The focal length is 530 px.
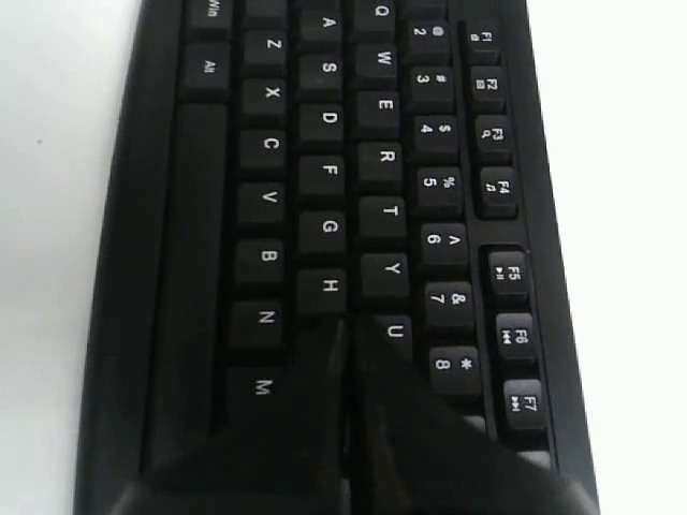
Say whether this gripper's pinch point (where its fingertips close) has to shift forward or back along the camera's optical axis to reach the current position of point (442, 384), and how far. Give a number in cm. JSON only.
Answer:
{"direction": "forward", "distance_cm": 3.2}

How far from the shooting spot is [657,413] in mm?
177

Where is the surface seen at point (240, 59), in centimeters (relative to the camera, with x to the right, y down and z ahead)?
(-3.5, -6.1, 18.4)

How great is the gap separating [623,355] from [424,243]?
0.08 metres

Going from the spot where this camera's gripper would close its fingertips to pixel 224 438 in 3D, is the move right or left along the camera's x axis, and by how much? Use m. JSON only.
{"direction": "left", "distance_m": 0.017}

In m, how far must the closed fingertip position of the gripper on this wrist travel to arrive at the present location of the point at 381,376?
0.03

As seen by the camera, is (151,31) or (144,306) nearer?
(144,306)

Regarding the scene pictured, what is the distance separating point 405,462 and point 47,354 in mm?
148

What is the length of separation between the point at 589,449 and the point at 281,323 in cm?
9.5

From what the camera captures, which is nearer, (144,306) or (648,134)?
(144,306)

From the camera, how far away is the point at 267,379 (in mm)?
151

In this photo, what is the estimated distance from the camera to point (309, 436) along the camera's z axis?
0.07 meters

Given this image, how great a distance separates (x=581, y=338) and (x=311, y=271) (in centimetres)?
9.6

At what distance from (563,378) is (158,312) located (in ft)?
0.40

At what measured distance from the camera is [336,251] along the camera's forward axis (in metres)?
0.16

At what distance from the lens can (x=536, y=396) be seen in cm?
15.3

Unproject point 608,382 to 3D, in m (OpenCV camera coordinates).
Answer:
(0.088, 0.049, 0.178)

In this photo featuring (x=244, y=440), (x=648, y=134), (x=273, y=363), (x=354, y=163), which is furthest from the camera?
(x=648, y=134)

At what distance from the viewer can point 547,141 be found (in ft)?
0.66

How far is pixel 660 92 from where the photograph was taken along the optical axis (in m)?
0.21

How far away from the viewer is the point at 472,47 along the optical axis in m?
0.19

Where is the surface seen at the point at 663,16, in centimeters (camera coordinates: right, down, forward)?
(13.4, -9.2, 22.3)

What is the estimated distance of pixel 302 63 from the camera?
0.18 meters

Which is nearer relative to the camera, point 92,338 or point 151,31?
point 92,338

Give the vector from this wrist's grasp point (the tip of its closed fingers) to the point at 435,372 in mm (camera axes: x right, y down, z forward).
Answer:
(25, 6, 33)

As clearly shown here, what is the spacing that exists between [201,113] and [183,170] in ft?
0.07

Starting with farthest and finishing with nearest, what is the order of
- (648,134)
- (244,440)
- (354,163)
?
(648,134), (354,163), (244,440)
